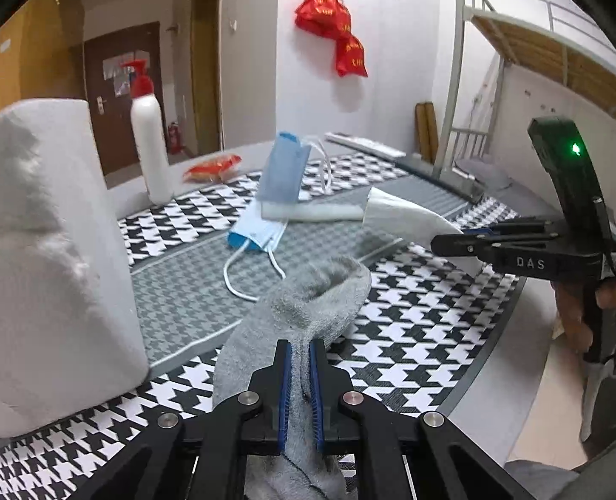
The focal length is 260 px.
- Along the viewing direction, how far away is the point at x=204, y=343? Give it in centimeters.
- 15.1 centimeters
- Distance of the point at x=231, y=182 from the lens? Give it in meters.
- 0.352 meters
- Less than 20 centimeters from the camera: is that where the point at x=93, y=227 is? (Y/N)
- Y
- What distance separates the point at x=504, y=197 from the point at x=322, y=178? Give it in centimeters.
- 142.1 centimeters
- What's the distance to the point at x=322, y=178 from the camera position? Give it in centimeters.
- 36.1 centimeters
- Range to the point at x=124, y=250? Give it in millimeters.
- 203 millimeters
